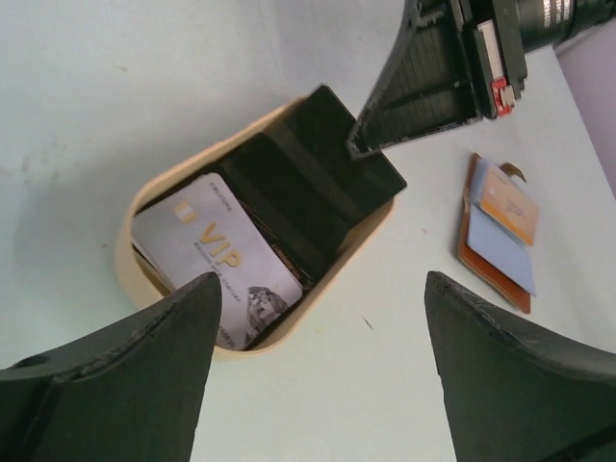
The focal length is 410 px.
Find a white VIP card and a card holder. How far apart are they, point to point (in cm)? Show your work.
White VIP card: at (195, 233), depth ≈ 21.6 cm
Card holder: at (518, 297), depth ≈ 39.0 cm
Offset in the image plane ≈ 25.7 cm
Depth offset = 39.0 − 21.6 = 17.4 cm
Distance = √(offset in the image plane² + depth offset²) = √(25.7² + 17.4²) = 31.0 cm
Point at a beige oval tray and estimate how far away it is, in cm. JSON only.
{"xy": [141, 286], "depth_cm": 18.0}
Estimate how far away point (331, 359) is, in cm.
26.9
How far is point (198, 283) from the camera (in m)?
0.13
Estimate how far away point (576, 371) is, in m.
0.06
